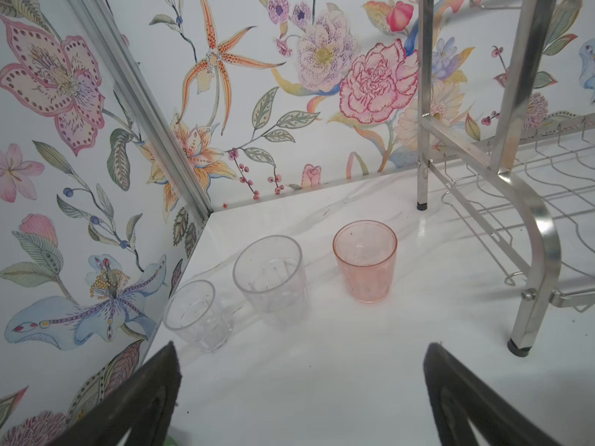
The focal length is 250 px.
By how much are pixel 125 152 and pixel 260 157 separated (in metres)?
0.252

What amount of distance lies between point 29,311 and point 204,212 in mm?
356

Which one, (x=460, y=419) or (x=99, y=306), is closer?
(x=460, y=419)

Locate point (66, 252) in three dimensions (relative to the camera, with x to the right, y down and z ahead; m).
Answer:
(-0.299, 0.036, 0.332)

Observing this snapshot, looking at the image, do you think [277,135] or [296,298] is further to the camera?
[277,135]

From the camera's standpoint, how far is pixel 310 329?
0.318 meters

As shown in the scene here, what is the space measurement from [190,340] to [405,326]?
252mm

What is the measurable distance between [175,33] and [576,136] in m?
0.754

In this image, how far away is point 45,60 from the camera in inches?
13.32

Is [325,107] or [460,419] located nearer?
[460,419]

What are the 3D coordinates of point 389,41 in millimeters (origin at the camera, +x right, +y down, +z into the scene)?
(166, -306, 441)

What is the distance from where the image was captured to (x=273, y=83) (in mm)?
480

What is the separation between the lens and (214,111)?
1.669 ft

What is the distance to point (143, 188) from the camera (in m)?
0.475

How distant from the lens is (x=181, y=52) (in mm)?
450

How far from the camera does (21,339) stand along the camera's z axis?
0.277 m

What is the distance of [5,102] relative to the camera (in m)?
0.290
